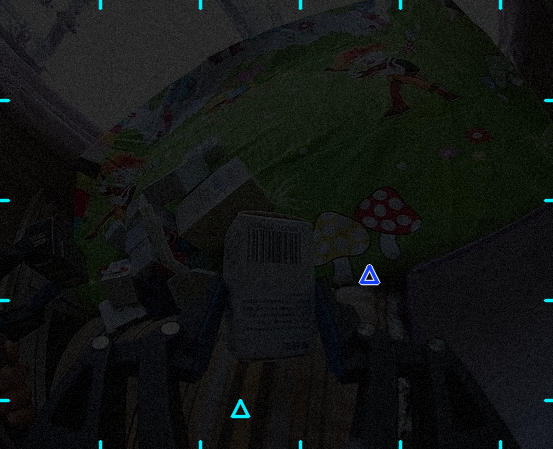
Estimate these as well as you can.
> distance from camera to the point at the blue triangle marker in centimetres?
19.3 centimetres, roughly.
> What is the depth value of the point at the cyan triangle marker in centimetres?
Looks like 11.2 centimetres.
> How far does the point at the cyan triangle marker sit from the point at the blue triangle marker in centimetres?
Roughly 14.2 centimetres in a straight line.
